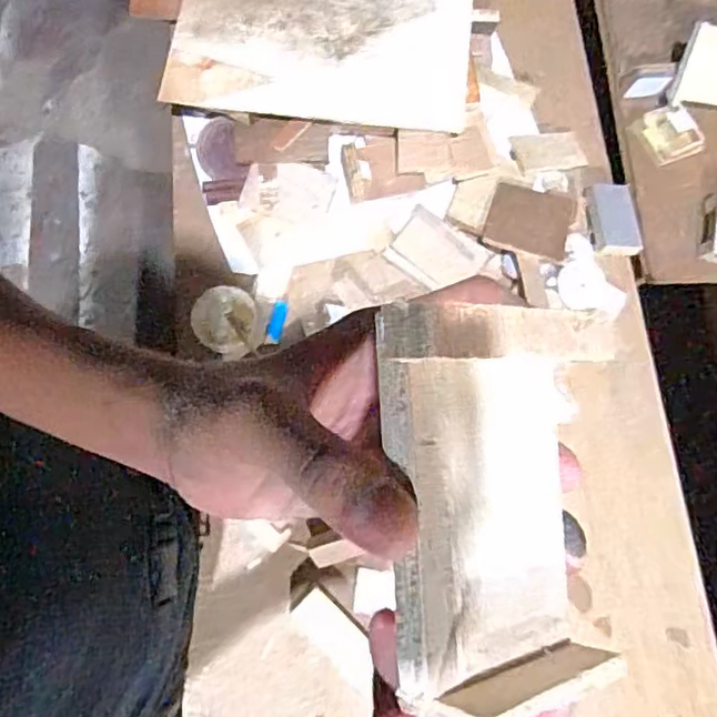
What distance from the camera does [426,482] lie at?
18.4 cm

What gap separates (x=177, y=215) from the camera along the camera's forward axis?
769 millimetres

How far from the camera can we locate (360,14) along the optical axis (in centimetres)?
75.3

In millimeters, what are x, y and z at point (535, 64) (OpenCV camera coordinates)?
(211, -375, 831)

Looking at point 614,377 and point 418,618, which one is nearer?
point 418,618

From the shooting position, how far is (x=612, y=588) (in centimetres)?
72.4

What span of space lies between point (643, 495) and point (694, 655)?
14.9 cm

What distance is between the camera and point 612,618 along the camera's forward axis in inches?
28.52

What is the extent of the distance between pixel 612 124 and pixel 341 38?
0.35 meters

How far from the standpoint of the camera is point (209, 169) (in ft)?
2.47

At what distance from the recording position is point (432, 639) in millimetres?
182

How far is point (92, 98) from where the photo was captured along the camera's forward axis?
1.54 meters

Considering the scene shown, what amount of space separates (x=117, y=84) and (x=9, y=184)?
367mm

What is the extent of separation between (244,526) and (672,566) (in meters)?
0.43

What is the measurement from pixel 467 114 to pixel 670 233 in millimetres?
257

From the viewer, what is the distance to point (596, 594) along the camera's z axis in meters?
0.72

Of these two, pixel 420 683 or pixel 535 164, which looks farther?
pixel 535 164

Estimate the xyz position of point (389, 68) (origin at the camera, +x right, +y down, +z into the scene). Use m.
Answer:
(0.028, -0.339, 0.739)

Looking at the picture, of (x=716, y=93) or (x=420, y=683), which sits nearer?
(x=420, y=683)

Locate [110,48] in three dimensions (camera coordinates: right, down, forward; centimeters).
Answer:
(-64.6, -80.7, 155.5)

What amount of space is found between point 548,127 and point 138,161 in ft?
3.58
